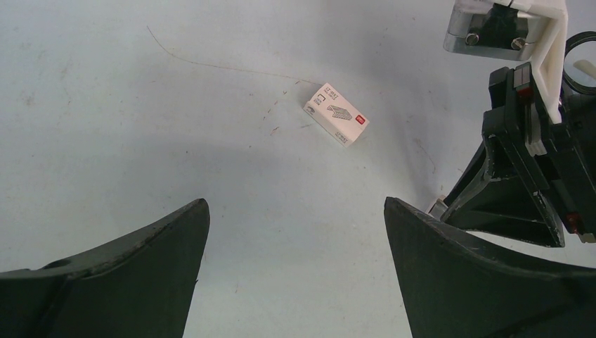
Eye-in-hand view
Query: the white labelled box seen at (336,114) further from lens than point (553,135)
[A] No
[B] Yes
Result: B
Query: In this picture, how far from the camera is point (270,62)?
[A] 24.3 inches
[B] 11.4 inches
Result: B
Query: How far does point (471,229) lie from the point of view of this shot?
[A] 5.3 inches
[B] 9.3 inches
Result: B
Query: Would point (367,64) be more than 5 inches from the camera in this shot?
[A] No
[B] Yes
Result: B
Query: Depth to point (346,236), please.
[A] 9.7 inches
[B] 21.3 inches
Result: A
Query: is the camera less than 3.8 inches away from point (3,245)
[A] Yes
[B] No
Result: B
